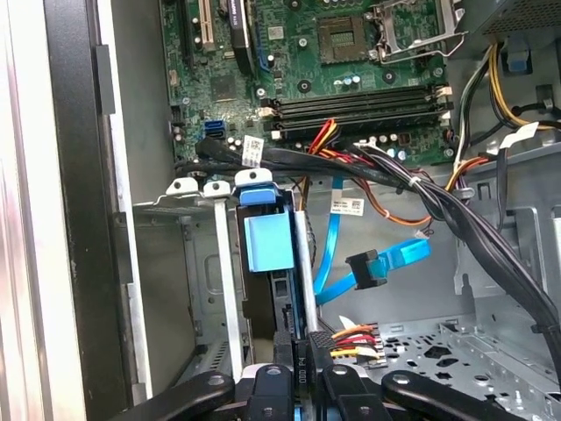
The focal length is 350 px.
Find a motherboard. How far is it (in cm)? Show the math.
Location: (266, 69)
Edges: (167, 83), (446, 83)
Size in pixels = 446 − 167 = 279 px
Actual size ≈ 24.3 cm
Distance from the camera = focal length × actual size ÷ size in pixels = 350 × 24.3 ÷ 279 = 30.5 cm
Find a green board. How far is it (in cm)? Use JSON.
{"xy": [213, 91], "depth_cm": 30.6}
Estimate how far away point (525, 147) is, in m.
0.217
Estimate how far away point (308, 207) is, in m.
0.316
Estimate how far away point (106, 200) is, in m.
0.150
